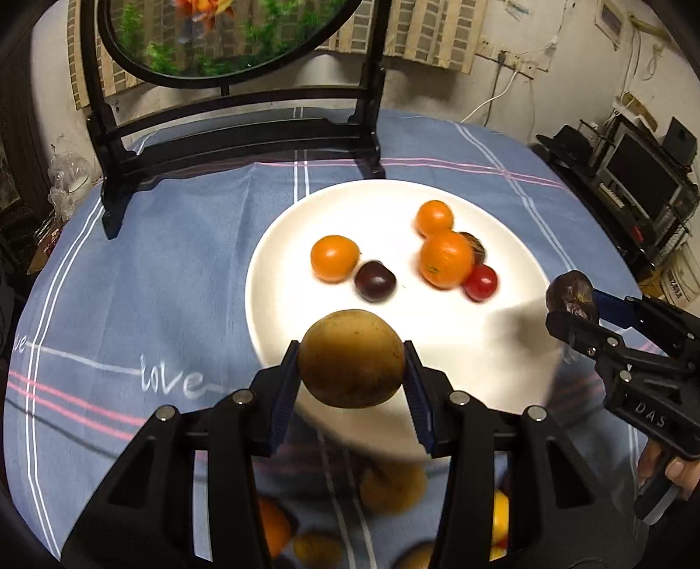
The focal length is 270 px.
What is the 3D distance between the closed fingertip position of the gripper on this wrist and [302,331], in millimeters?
62

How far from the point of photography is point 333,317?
11.0 centimetres

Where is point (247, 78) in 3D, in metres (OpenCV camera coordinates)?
(-0.111, -0.216, 0.217)

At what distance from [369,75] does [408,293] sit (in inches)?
9.81

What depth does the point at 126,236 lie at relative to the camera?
0.228 meters

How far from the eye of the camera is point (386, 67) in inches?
28.32

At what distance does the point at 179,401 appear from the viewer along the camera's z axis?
0.447 ft

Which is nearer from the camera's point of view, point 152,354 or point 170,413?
point 170,413

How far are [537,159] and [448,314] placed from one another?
1.635ft

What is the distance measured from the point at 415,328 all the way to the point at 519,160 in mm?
419

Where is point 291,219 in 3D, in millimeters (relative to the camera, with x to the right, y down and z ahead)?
(-49, -49, 220)

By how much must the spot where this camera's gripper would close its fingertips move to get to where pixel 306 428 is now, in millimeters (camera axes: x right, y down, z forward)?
(-27, 61, 19)

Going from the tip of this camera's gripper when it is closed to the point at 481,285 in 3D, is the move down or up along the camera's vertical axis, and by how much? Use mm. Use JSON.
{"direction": "up", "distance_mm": 29}

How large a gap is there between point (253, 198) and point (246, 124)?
100mm

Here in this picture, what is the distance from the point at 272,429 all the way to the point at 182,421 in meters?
0.030

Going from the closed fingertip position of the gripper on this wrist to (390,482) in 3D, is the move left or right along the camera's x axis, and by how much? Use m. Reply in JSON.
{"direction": "right", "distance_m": 0.022}

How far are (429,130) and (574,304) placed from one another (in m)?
0.400

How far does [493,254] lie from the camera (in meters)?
0.243

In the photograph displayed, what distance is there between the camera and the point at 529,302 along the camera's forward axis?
8.14 inches

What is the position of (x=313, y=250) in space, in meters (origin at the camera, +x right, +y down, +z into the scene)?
(-0.027, -0.020, 0.198)

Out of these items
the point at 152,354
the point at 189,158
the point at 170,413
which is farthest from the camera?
the point at 189,158

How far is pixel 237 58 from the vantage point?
0.645ft

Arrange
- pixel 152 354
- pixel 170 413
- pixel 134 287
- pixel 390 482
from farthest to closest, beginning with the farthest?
pixel 134 287 > pixel 152 354 > pixel 390 482 > pixel 170 413

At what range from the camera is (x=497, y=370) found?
17.8 centimetres

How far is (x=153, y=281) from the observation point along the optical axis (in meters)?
0.192

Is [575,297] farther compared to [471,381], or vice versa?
[471,381]

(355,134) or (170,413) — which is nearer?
(170,413)
